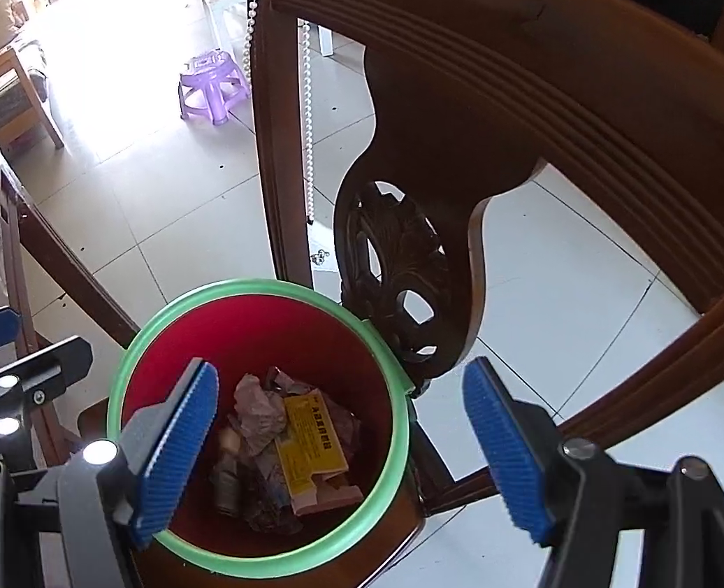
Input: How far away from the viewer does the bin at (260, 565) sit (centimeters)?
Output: 24.0
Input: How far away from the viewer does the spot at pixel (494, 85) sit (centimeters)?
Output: 18.0
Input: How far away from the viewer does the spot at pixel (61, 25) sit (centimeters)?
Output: 281.3
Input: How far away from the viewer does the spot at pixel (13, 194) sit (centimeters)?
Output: 53.0
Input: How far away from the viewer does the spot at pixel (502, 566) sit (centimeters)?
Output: 76.4
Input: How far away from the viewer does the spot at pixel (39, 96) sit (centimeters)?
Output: 145.5
